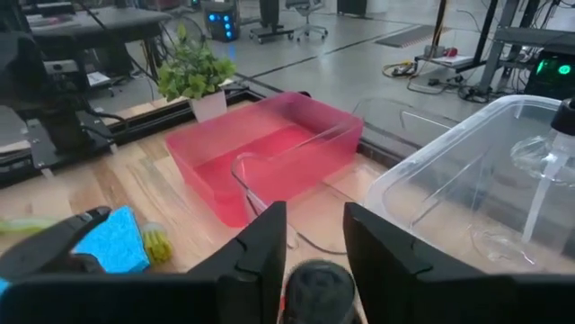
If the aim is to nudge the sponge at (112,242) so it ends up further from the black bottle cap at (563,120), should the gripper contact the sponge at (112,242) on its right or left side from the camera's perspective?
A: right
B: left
A
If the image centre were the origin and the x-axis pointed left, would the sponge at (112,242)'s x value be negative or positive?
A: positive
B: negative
A
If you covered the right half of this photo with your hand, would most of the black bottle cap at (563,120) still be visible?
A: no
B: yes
A
